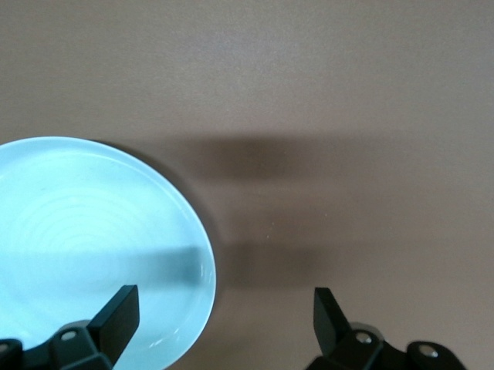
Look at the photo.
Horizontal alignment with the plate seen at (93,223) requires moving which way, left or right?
left

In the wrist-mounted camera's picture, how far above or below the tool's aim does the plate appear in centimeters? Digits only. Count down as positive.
-2.9

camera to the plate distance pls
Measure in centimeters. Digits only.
20.6

